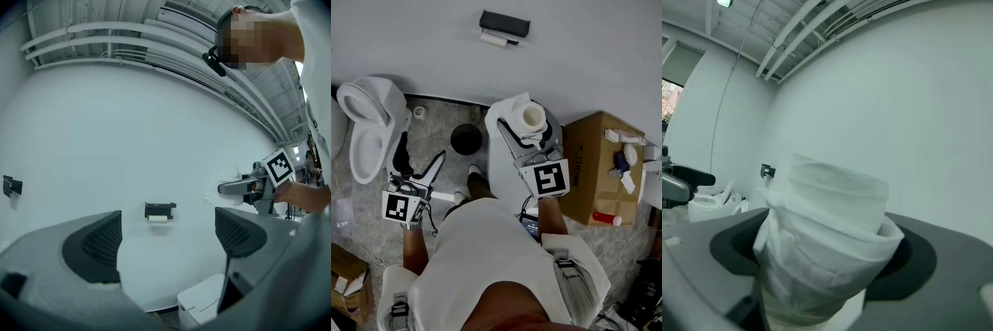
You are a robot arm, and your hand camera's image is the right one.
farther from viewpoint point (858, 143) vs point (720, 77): point (720, 77)
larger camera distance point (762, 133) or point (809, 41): point (762, 133)
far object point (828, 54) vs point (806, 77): point (806, 77)
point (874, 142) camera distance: 56 centimetres
